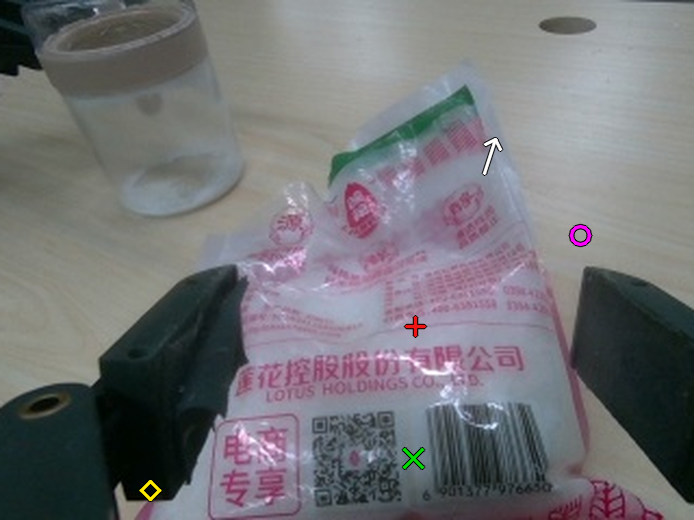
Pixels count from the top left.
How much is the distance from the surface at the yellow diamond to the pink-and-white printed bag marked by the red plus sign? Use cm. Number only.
8.3
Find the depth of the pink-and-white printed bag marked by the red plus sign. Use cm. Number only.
13.6
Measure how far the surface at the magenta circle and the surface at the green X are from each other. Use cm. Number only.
16.2
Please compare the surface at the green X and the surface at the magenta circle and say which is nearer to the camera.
surface at the green X
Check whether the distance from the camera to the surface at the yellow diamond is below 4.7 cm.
No.
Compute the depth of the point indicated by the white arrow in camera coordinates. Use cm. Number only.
20.0
